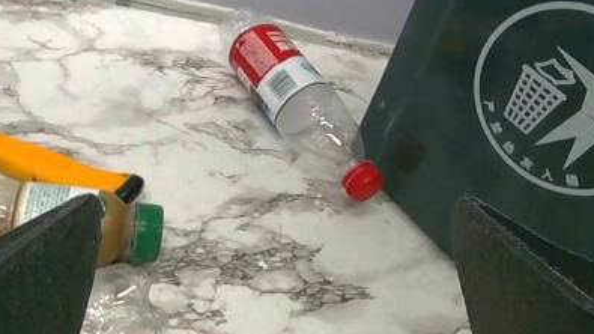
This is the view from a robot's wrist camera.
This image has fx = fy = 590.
Which sideways direction, right or left, would not bring the gripper nearer to the red cap located at (x=363, y=181) as the camera sees it? Format: JSON
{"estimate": "left"}
Could the gripper sweep through the whole left half of the photo and hit the part of the bin located at (x=579, y=80)? Format: JSON
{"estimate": "no"}
